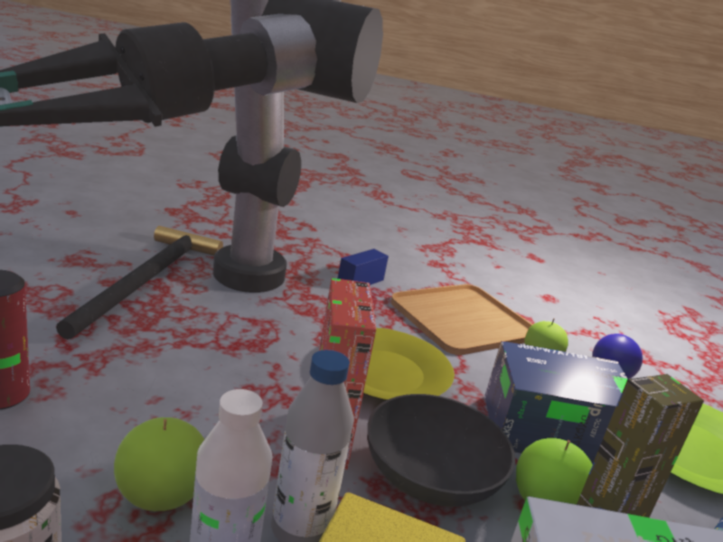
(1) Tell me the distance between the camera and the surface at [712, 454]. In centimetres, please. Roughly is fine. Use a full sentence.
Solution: In this image, the depth of the surface at [712, 454] is roughly 78 centimetres.
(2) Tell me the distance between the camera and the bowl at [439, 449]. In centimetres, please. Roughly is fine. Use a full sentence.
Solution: In this image, the depth of the bowl at [439, 449] is roughly 70 centimetres.
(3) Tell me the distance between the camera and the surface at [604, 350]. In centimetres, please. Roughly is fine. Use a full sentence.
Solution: In this image, the depth of the surface at [604, 350] is roughly 88 centimetres.
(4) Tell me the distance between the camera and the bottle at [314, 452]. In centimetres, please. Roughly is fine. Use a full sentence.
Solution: In this image, the depth of the bottle at [314, 452] is roughly 51 centimetres.
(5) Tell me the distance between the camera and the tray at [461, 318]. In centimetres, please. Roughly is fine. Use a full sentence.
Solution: In this image, the depth of the tray at [461, 318] is roughly 100 centimetres.
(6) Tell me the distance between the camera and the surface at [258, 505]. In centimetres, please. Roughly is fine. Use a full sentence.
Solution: In this image, the depth of the surface at [258, 505] is roughly 48 centimetres.
